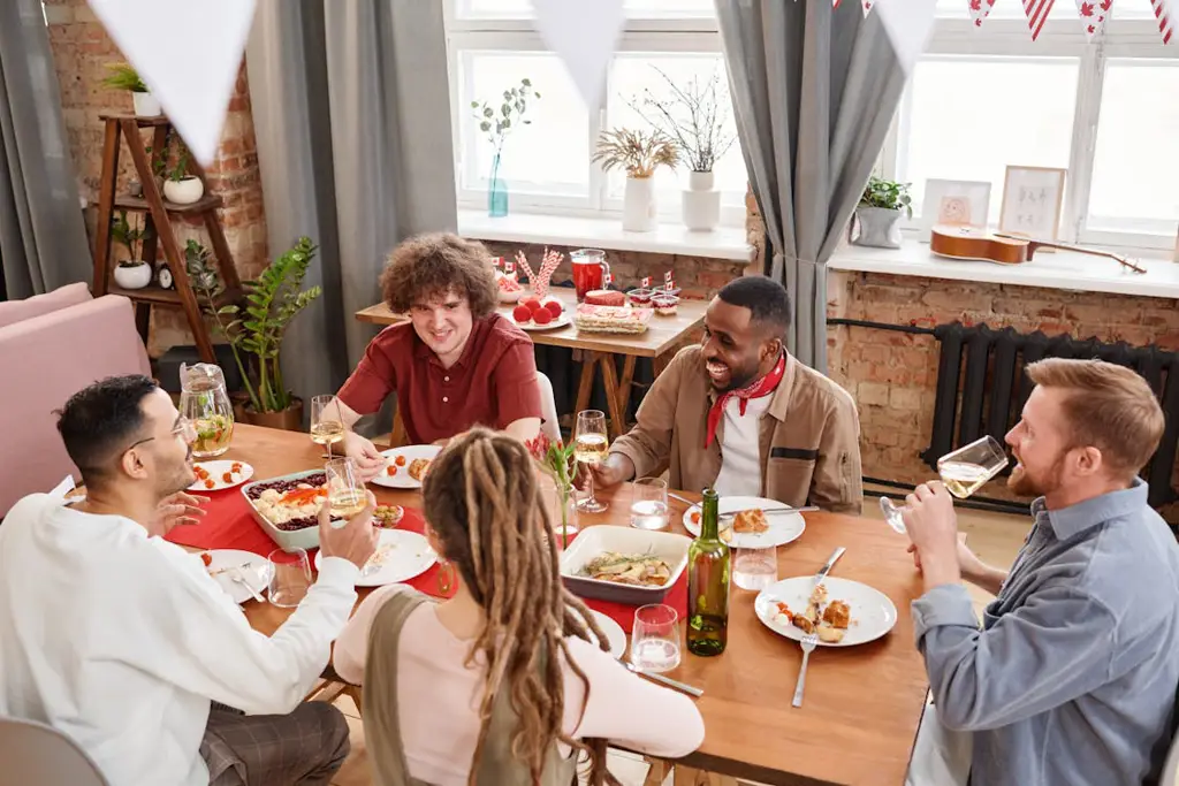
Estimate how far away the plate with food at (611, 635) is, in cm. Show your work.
Opposite edges: (596, 610), (620, 659)
True size ≈ 8.5 cm
Apparent size = √((620 - 596)² + (659 - 610)²) = 55 px
Focal length ≈ 1130 px
Depth = focal length · true size / apparent size = 1130 · 8.5 / 55 = 174.6 cm
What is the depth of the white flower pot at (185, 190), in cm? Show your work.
Opposite edges: (162, 189), (204, 189)
True size ≈ 15.7 cm
Apparent size = 204 - 162 = 42 px
Depth = focal length · true size / apparent size = 1130 · 15.7 / 42 = 422.4 cm
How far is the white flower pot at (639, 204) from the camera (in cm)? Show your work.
Opposite edges: (638, 176), (638, 232)
True size ≈ 21.1 cm
Apparent size = 232 - 176 = 56 px
Depth = focal length · true size / apparent size = 1130 · 21.1 / 56 = 425.8 cm
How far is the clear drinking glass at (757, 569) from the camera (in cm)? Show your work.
Opposite edges: (757, 547), (757, 592)
True size ≈ 7.6 cm
Apparent size = 592 - 547 = 45 px
Depth = focal length · true size / apparent size = 1130 · 7.6 / 45 = 190.8 cm
